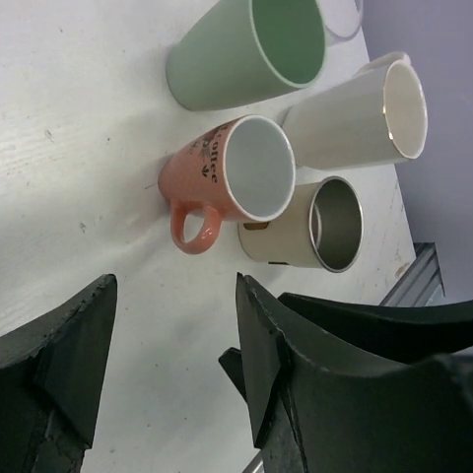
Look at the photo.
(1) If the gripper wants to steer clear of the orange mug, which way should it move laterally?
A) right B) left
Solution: B
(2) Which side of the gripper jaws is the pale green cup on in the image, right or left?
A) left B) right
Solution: B
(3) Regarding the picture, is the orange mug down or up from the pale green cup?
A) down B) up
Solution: A
